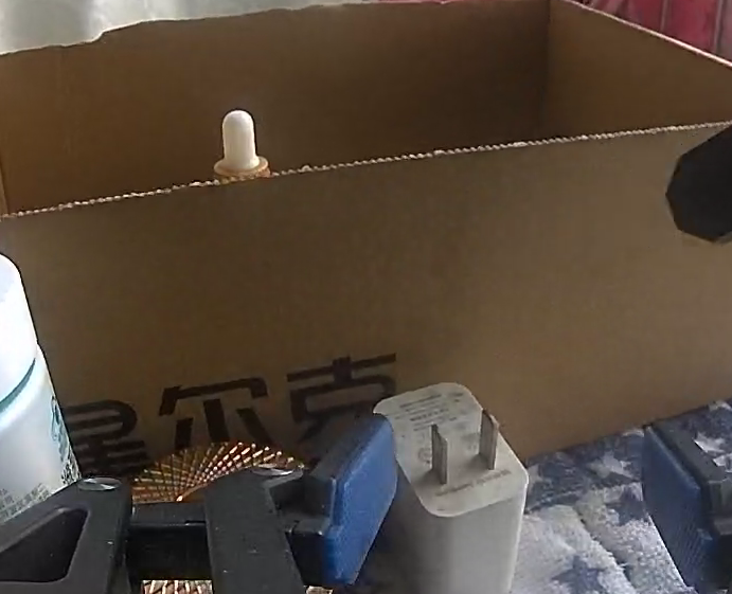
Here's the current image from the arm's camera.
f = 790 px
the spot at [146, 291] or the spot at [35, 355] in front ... spot at [35, 355]
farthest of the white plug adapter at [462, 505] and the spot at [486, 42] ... spot at [486, 42]
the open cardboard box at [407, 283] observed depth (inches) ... 8
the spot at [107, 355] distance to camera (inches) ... 7
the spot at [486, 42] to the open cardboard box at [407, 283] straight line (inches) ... 9
